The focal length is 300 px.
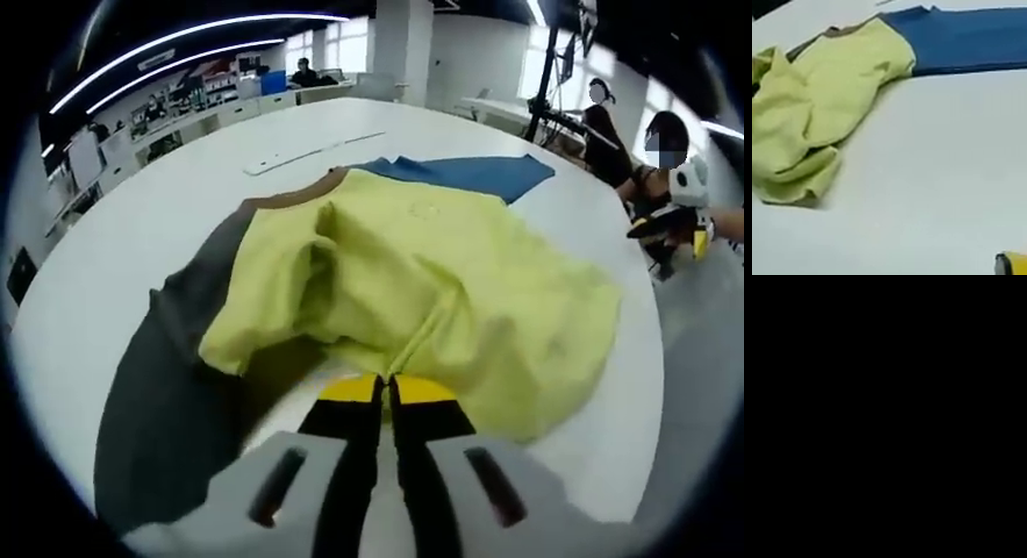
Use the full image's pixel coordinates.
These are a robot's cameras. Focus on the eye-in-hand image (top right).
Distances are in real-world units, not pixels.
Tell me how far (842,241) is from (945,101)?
143mm

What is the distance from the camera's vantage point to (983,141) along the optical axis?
20.8 cm

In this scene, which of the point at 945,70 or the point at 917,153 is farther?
the point at 945,70

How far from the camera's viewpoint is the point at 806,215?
226mm

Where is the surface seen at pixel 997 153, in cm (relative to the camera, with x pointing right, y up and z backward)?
(7.4, -1.1, -19.6)

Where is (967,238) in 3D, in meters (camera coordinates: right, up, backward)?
(0.046, -0.058, -0.162)

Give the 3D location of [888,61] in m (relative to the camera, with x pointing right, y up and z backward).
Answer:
(0.000, 0.080, -0.314)

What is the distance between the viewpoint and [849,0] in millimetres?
709

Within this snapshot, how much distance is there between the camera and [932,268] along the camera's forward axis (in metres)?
0.157

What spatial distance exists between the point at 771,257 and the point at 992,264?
0.159 meters

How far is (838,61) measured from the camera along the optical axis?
0.401 metres

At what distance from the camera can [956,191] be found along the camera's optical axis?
0.619 feet

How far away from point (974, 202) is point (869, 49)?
27.6 cm

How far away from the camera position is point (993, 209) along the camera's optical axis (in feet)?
0.550

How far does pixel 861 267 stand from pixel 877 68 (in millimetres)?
207

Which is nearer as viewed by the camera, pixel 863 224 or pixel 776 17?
pixel 863 224

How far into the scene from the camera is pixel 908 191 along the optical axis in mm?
206

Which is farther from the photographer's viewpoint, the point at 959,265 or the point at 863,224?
the point at 863,224

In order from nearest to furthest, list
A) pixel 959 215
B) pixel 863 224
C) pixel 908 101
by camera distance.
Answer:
pixel 959 215, pixel 863 224, pixel 908 101

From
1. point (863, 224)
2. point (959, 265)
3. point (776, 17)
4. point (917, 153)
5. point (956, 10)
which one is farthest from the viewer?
point (776, 17)

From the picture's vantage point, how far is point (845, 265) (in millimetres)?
180

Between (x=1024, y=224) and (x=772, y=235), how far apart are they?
186mm

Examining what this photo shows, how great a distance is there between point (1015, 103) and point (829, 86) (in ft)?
0.693
